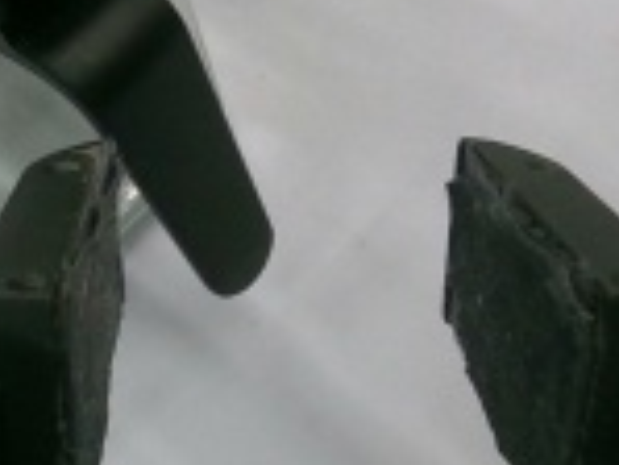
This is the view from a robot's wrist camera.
- Pixel (x=267, y=230) — depth (centimeters)? Just the number.
= 14.8
- With pixel (x=6, y=359) as zero, what's the depth of pixel (x=342, y=43) (centimeters)? Just the number.
= 13.2
- How far away does pixel (x=575, y=85) sit from the point where this was shot (centimeters)? Just the number.
= 18.8
- How far off is pixel (x=105, y=76) from whoever took this picture (centimeters)? Just the number.
= 11.1
- Pixel (x=317, y=118) — depth (centimeters)? Just the number.
= 19.2
- What's the camera's distance to pixel (x=567, y=130) (centimeters)? Just the number.
= 18.3
